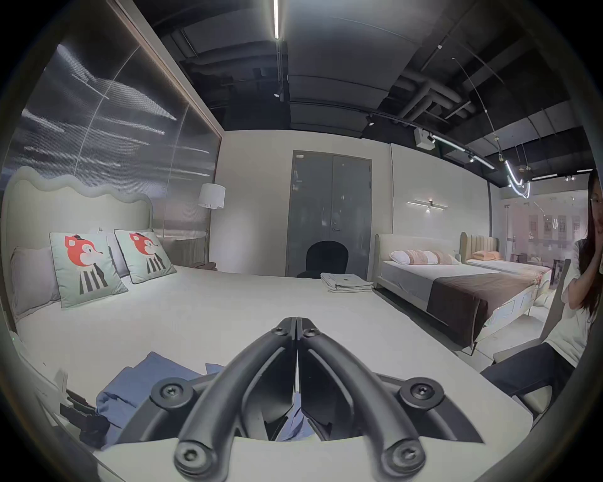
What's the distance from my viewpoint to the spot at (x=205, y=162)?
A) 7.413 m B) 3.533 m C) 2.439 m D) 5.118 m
C)
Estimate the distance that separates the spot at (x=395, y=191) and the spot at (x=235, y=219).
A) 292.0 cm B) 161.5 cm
A)
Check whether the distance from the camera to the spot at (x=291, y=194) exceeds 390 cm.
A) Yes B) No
B)
